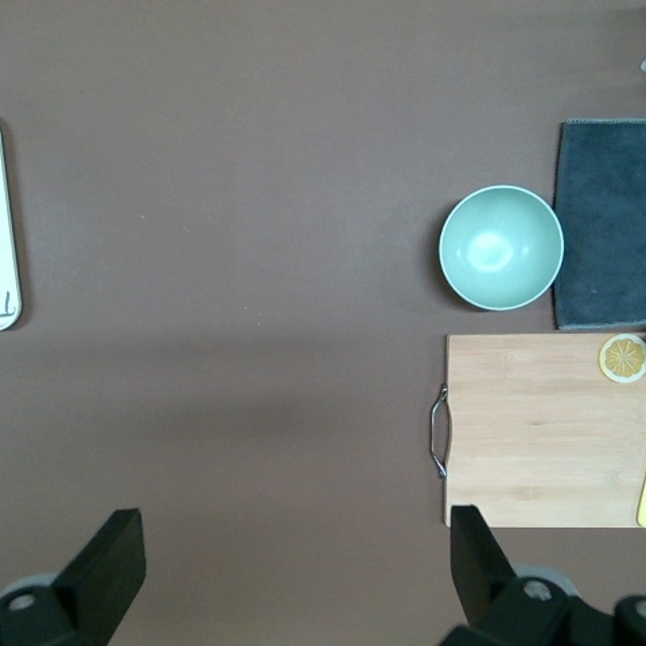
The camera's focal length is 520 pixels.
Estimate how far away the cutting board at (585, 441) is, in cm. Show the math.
Physical size ≈ 23.5 cm
Edges: (584, 526), (587, 334)
Apparent size = √((587 − 584)² + (526 − 334)²) = 192 px
Depth = focal length × physical size ÷ apparent size = 520 × 23.5 ÷ 192 = 63.6 cm
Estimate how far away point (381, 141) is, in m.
0.599
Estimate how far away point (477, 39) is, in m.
0.584
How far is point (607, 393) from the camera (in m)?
0.611
